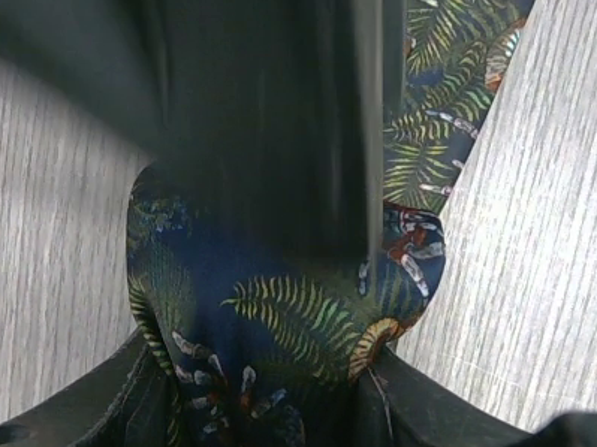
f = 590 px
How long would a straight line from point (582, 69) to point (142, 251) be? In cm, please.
11.3 cm
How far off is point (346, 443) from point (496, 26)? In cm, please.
9.7 cm
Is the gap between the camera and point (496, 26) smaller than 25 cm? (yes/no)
Yes
